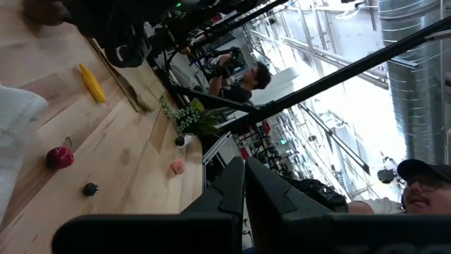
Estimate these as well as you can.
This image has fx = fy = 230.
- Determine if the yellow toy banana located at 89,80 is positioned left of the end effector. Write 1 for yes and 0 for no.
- 1
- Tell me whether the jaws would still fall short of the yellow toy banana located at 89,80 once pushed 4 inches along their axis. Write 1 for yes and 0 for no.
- 1
